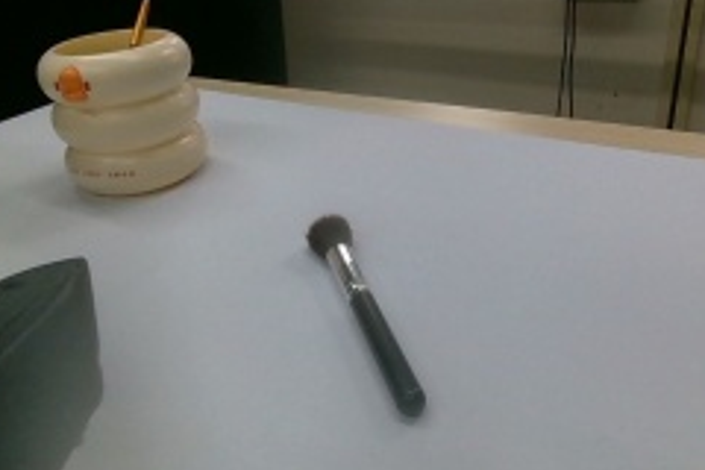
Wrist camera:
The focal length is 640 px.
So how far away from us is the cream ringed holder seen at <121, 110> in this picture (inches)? 16.4 in
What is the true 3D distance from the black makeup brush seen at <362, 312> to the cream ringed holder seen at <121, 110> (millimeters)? 232 mm
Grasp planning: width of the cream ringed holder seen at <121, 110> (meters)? 0.096 m
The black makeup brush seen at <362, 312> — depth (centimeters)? 28.9 cm
